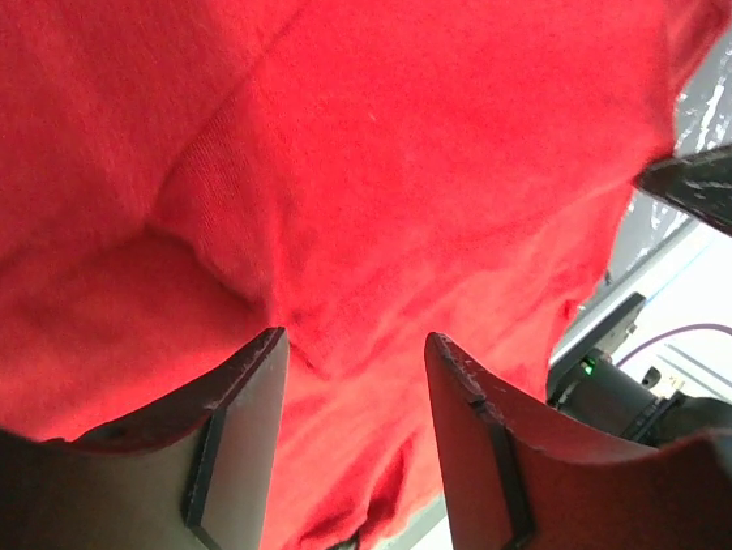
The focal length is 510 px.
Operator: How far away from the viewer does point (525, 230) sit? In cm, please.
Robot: 19.4 cm
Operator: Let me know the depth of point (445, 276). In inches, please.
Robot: 8.1 in
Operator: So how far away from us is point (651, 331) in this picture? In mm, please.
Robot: 548 mm
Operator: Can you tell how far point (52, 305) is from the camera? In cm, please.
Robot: 10.6 cm
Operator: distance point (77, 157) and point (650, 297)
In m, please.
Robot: 0.522 m
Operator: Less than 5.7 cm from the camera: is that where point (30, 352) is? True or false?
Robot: false
